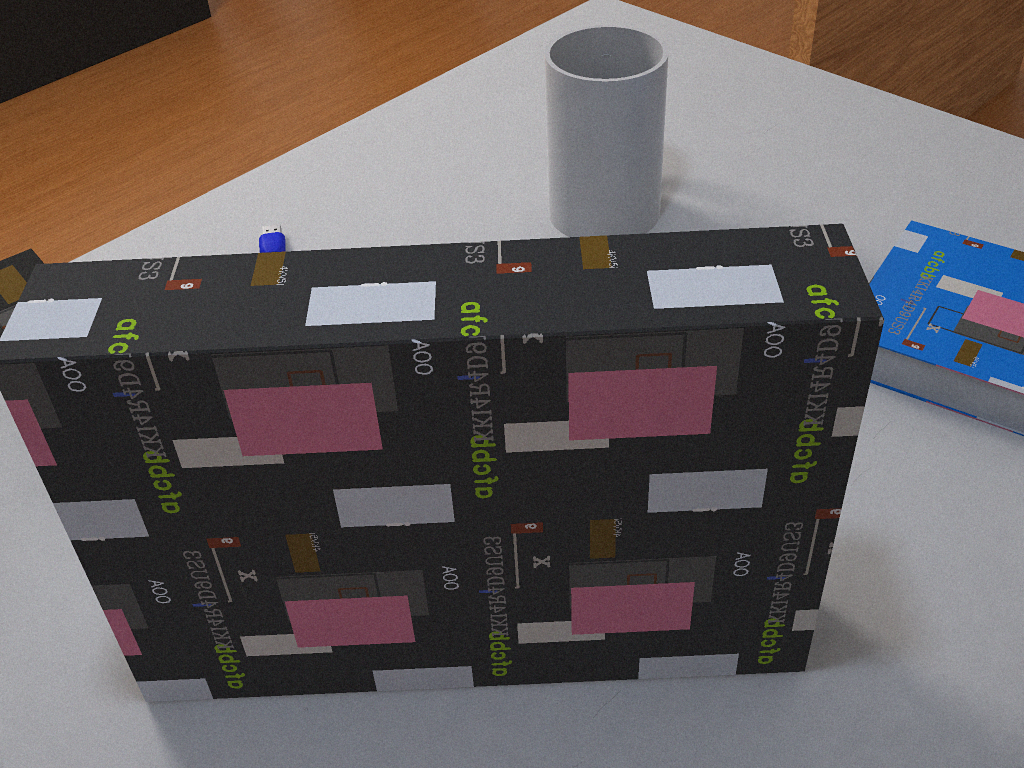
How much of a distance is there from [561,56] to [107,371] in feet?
1.390

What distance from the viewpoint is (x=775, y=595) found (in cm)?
45.0

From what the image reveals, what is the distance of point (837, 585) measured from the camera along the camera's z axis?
0.520 m

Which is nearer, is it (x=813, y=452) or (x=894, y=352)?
(x=813, y=452)

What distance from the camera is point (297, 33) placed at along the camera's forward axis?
243.8 cm

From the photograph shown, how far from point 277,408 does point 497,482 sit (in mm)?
82

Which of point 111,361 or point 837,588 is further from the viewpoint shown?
point 837,588

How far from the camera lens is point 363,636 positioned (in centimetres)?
46.2

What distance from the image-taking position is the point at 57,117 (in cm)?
220.6

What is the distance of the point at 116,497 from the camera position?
15.85 inches

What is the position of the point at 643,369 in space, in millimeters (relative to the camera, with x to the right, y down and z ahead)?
(43, -5, 368)

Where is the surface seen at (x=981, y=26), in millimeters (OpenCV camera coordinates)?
(787, -599, 1909)

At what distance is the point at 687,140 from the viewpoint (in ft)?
2.677

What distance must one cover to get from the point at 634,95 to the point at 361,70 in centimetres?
174.4

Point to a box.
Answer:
(451, 455)

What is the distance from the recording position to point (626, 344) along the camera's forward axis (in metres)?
0.361

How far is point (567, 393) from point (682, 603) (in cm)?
12.5
